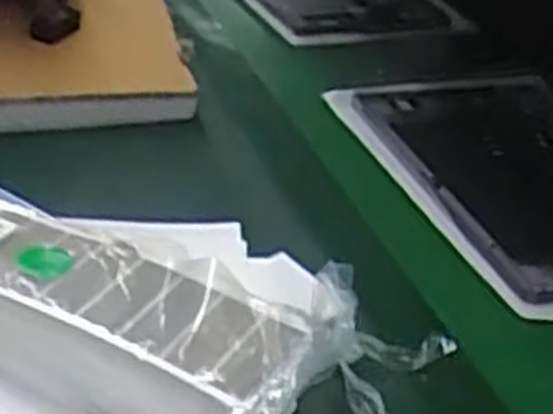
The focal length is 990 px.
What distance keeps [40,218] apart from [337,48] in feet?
1.398

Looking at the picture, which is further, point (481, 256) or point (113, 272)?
point (481, 256)

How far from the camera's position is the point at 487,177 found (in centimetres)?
72.3

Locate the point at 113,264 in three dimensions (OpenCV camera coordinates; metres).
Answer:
(-0.074, 0.026, 0.447)

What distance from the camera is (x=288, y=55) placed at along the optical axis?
86.3 centimetres

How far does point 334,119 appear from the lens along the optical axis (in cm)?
74.3

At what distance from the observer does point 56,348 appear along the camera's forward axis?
1.412 ft

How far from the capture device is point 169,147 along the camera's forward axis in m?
0.672

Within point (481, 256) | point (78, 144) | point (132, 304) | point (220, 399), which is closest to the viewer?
point (220, 399)

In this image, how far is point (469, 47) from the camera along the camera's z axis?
914mm

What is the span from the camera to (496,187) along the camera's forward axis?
0.718 meters

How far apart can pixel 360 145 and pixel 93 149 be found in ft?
0.619

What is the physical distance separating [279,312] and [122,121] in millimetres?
287

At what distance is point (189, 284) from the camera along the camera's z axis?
17.42 inches

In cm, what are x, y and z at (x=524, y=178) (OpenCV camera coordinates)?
(17.7, -2.0, 70.8)

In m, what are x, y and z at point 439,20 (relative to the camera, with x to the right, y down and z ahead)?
(0.145, -0.165, 0.876)

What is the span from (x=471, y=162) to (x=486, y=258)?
0.499 feet

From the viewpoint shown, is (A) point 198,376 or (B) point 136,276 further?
(B) point 136,276

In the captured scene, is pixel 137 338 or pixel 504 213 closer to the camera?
pixel 137 338

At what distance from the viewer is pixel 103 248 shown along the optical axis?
458 millimetres

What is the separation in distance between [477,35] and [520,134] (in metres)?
0.203

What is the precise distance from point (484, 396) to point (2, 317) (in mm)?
224

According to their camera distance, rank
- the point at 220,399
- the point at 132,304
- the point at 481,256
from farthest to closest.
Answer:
the point at 481,256 → the point at 132,304 → the point at 220,399
